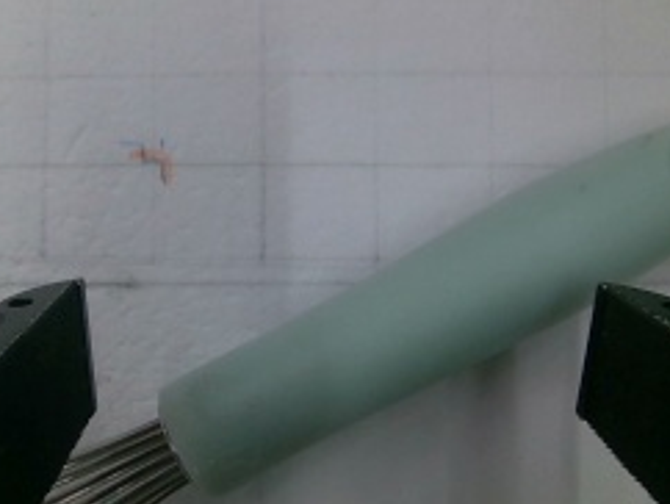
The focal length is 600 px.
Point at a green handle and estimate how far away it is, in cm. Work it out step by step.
Position in the image: (585, 228)
Opposite edges: (452, 230), (514, 341)
Size in the image = sqrt((514 - 452)**2 + (341 - 230)**2) = 127 px
Actual size ~ 2.3 cm
Depth = focal length * actual size / size in the image = 600 * 2.3 / 127 = 10.9 cm
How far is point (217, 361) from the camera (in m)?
0.113
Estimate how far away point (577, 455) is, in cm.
12.5
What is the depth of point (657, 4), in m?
0.127
